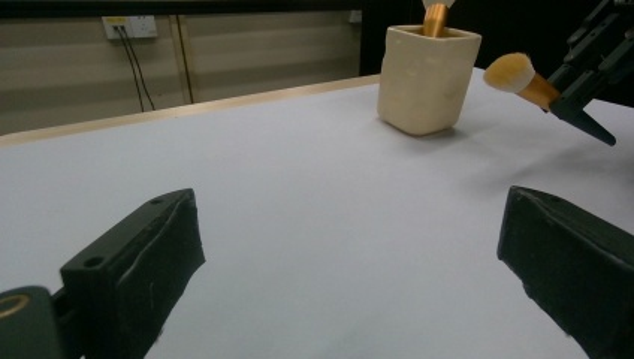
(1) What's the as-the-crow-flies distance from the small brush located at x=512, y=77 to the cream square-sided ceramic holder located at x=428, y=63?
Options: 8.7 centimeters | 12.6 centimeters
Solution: 8.7 centimeters
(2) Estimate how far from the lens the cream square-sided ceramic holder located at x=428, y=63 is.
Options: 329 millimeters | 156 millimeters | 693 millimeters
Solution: 329 millimeters
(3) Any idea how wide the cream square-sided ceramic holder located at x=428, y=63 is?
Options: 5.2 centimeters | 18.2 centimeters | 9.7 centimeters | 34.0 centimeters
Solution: 9.7 centimeters
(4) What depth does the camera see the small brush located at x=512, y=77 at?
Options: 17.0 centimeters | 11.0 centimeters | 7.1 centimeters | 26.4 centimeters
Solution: 26.4 centimeters
